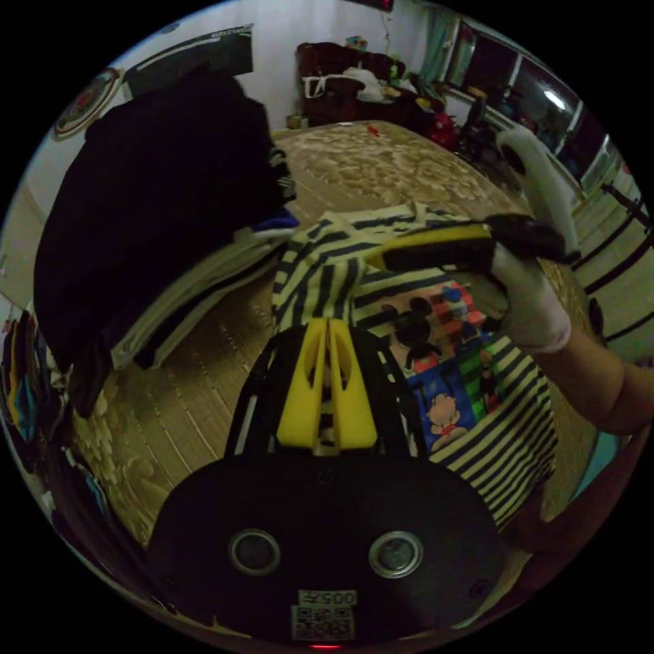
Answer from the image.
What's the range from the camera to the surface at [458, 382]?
Roughly 278 millimeters.
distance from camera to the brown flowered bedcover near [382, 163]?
Roughly 478 millimeters.
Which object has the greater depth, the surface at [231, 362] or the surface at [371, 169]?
The surface at [371, 169].
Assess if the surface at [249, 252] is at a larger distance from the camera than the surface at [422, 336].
No.
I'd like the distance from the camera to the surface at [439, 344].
Roughly 298 millimeters.
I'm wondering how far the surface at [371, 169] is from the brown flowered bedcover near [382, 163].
Roughly 82 millimeters.
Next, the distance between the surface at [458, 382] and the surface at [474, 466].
Roughly 163 millimeters.
